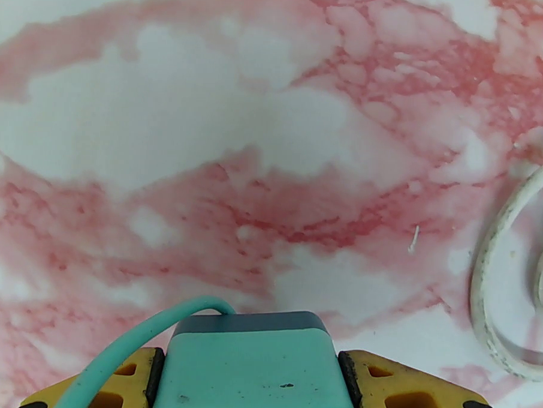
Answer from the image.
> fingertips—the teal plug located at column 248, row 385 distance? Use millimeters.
roughly 22 mm
